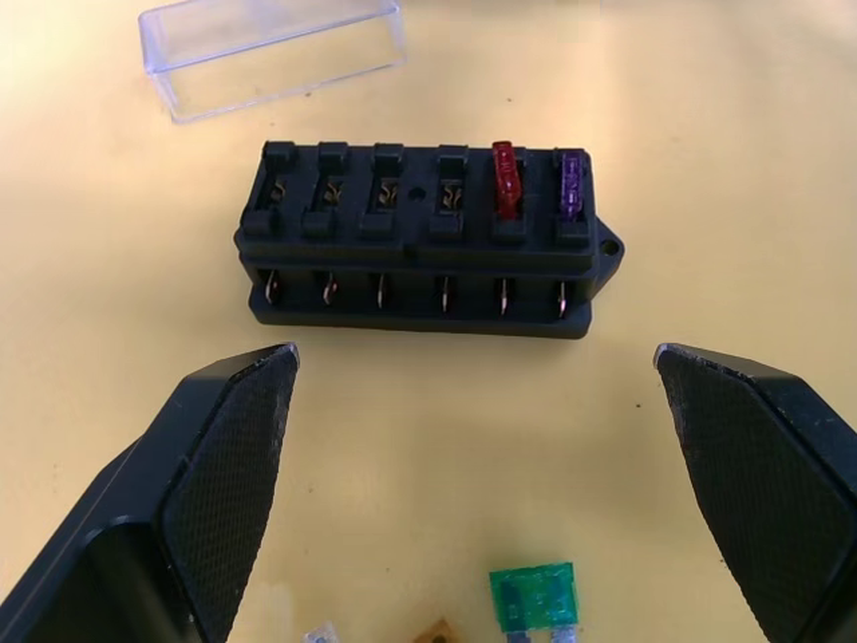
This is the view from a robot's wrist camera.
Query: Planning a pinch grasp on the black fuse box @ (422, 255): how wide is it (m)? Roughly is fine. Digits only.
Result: 0.05
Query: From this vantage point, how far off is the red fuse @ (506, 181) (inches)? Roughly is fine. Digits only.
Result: 5
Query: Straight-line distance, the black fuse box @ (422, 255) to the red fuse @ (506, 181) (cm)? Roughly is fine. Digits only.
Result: 3
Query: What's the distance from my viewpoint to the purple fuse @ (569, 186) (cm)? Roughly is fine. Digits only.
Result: 12
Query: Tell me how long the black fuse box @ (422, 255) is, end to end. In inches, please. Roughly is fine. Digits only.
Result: 4
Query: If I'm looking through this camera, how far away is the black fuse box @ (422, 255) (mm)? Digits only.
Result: 125
